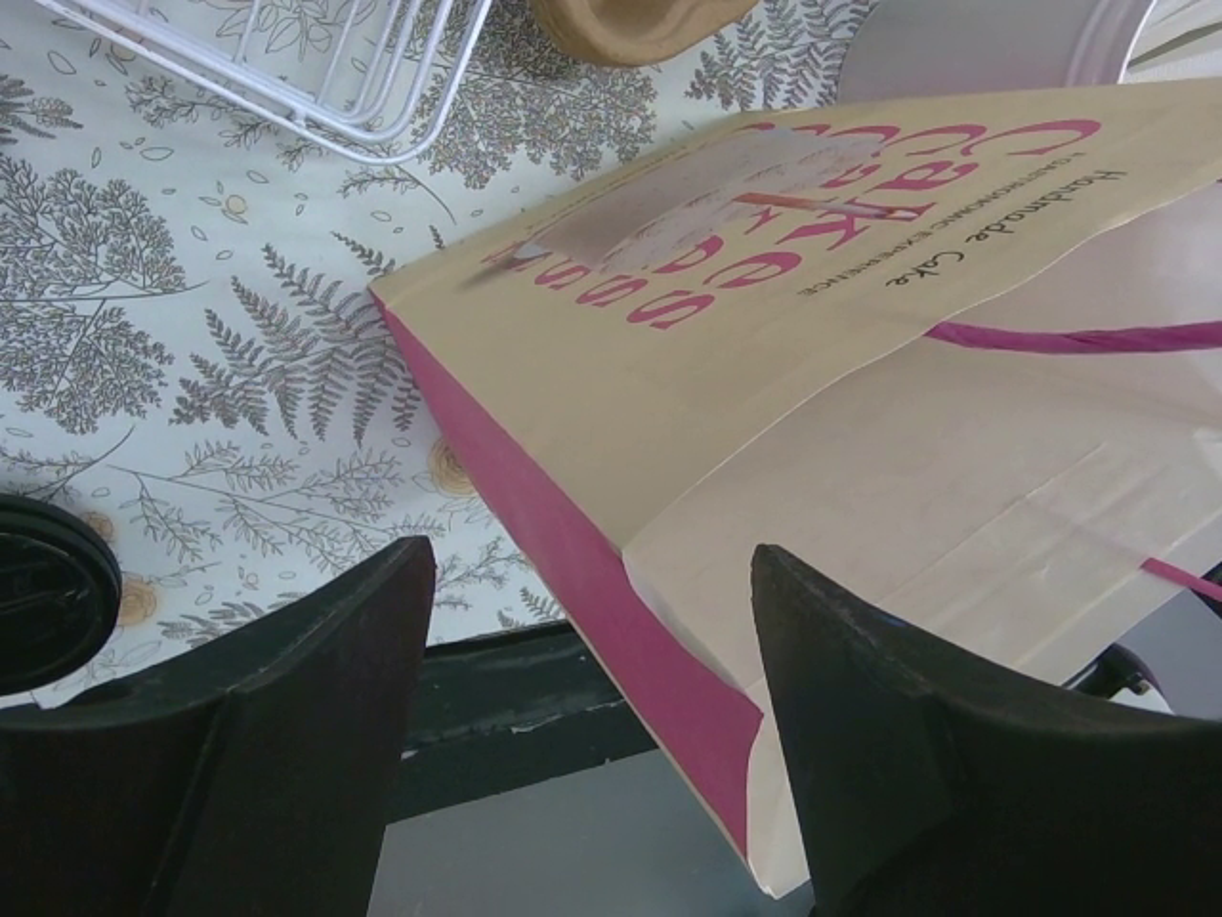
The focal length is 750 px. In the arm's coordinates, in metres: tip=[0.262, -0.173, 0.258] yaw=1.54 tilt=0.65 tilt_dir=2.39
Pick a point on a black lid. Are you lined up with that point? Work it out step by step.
Black lid: at (62, 591)
Spot straight below the gripper: (365, 320)
Error right in the picture ≈ -0.141 m
Error up in the picture ≈ -0.097 m
Picture right, in the arm's axes = (cos(yaw), sin(yaw)) = (cos(1.54), sin(1.54)) = (0.031, 1.000)
Picture up, in the arm's axes = (-sin(yaw), cos(yaw)) = (-1.000, 0.031)
Move = error right * picture right + error up * picture up = -0.141 * (0.031, 1.000) + (-0.097) * (-1.000, 0.031) = (0.093, -0.144) m
Goal = tip + move = (0.262, -0.173) + (0.093, -0.144) = (0.355, -0.317) m
Distance to move = sqrt(0.093^2 + (-0.144)^2) = 0.171 m
Lined up (within 0.02 m)? 0.171 >= 0.02, so no
